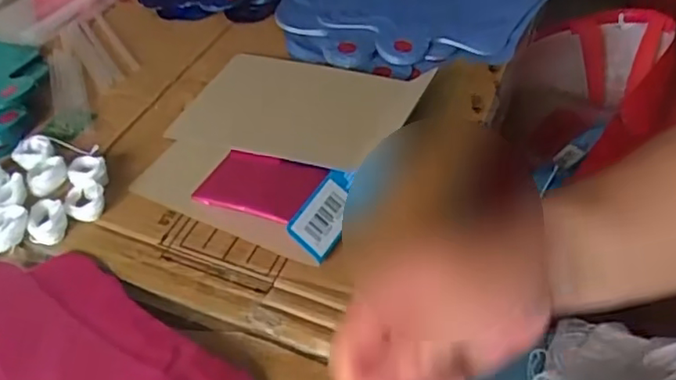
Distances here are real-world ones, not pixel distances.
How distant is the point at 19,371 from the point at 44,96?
264mm

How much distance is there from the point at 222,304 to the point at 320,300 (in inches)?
2.22

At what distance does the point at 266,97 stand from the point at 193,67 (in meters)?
0.068

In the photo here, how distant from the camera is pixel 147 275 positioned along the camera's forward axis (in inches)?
14.75

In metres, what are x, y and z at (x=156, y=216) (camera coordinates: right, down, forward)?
(-0.119, 0.017, 0.404)

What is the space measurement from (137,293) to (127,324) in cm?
2.7

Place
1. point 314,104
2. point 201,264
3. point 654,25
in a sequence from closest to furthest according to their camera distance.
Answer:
1. point 201,264
2. point 314,104
3. point 654,25

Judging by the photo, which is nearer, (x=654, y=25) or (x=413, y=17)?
(x=413, y=17)

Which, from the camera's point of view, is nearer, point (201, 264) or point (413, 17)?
point (201, 264)

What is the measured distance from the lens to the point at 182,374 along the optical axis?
319mm

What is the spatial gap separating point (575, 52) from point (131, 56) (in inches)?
26.79

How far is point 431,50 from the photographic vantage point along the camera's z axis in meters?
0.527

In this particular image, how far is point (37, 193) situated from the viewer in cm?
41.7

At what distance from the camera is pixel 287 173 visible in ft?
1.361

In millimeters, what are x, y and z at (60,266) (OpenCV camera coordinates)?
(-169, 46, 375)

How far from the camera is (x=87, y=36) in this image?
22.27 inches

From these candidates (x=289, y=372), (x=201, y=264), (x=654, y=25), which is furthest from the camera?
(x=654, y=25)

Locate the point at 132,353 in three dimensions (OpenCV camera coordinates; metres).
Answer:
(-0.109, 0.086, 0.328)

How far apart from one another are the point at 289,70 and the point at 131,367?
0.282m

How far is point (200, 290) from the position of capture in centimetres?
36.6

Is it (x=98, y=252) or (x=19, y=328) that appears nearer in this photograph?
(x=19, y=328)

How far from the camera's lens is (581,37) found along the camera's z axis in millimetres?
929

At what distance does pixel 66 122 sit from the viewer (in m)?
0.476
